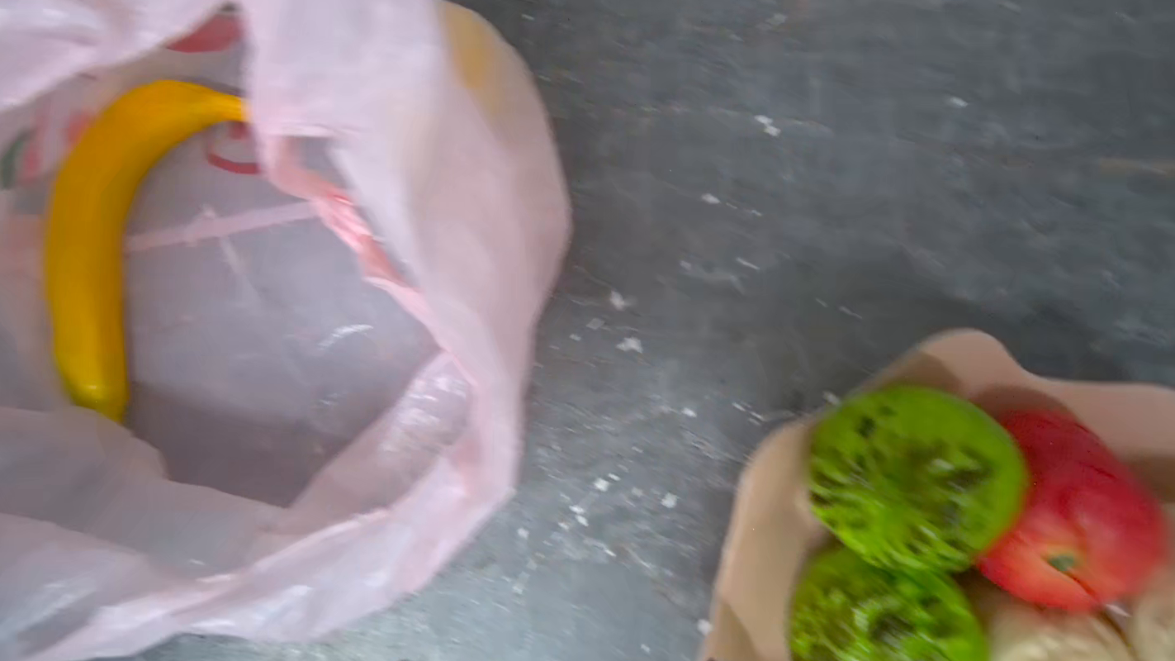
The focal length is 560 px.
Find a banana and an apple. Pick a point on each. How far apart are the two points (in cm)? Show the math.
Banana: at (88, 245), depth ≈ 30.1 cm
Apple: at (1075, 511), depth ≈ 20.7 cm
Difference across the image ≈ 46.2 cm
Depth difference = 30.1 − 20.7 = 9.4 cm
Total distance = √(difference across the image² + depth difference²) = √(46.2² + 9.4²) = 47.1 cm
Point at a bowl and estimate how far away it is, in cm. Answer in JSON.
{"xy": [945, 359], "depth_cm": 23.6}
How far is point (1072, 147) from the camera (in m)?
0.313
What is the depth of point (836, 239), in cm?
31.0
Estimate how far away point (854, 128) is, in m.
0.317
